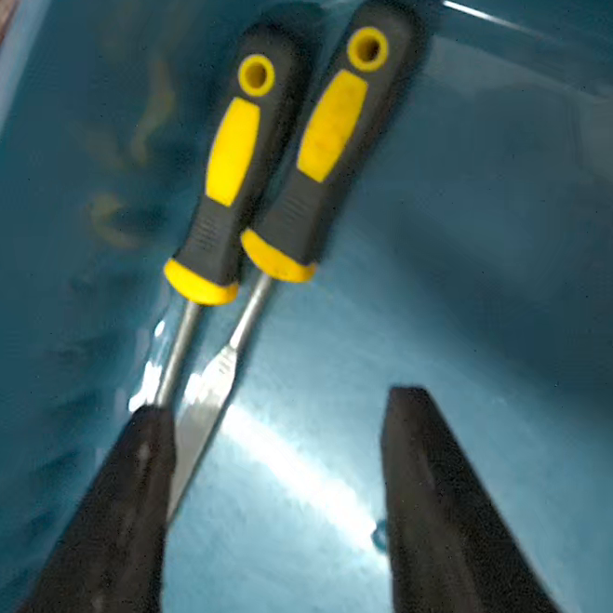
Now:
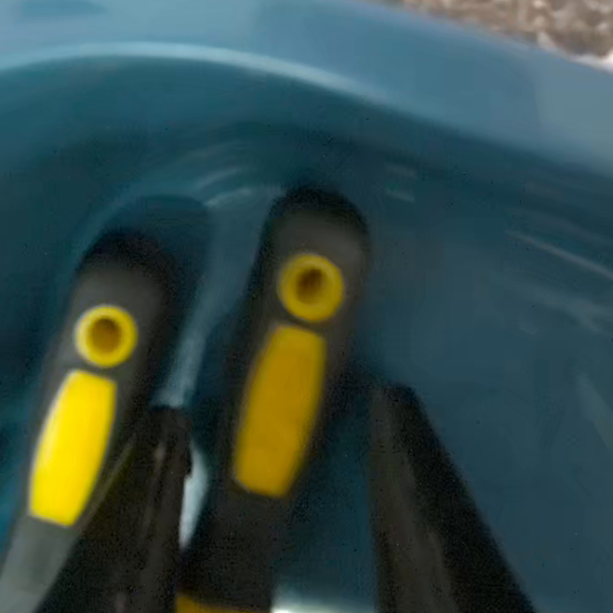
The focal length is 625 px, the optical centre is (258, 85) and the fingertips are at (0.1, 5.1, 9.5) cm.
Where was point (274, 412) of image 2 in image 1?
[329, 127]
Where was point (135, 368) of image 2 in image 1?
[275, 103]
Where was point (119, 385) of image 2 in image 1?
[263, 111]
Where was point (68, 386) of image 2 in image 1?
[231, 108]
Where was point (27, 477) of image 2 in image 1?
[205, 172]
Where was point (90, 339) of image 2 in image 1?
[247, 77]
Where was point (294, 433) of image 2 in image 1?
[339, 142]
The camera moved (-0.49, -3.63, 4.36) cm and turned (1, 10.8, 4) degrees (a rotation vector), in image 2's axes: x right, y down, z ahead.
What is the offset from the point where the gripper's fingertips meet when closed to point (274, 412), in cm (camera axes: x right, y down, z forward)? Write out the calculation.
In image 1: (329, 127)
Lens distortion: small
Without the rotation = (329, 127) rotated by (-1, -10.8, -4) degrees = (214, 137)
Parallax in y = 137 - 412 = -275 px
Pixels from centre = 137 - 85 = 52 px
Depth = (focal length * move down - pixels from centre * move ahead) / parallax = (625 * (-3.63) - 52 * 4.36) / (-275) = (-2268.75 - 226.72) / (-275) = -2495.47 / (-275) = 9.1 cm
Right of the camera ≈ 0.2 cm
Down from the camera ≈ 4.4 cm
From the fingertips = (right, down, depth) - fingertips = (0.2, 4.4, 9.1) - (0.1, 5.1, 9.5) = (0.1, -0.7, -0.4) cm
Between the fingers? yes
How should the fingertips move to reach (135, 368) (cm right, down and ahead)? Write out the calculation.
In image 1: (275, 103)
Lens distortion: small
Without the rotation = (275, 103) rotated by (-1, -10.8, -4) degrees = (158, 117)
Parallax in y = 117 - 368 = -251 px
Pixels from centre = 117 - 85 = 32 px
Depth = (focal length * move down - pixels from centre * move ahead) / parallax = (625 * (-3.63) - 32 * 4.36) / (-251) = (-2268.75 - 139.52) / (-251) = -2408.27 / (-251) = 9.6 cm
Right of the camera ≈ -1.9 cm
Down from the camera ≈ 4.1 cm
From the fingertips = (right, down, depth) - fingertips = (-1.9, 4.1, 9.6) - (0.1, 5.1, 9.5) = (-2.0, -1.0, 0.1) cm
Between the fingers? maybe
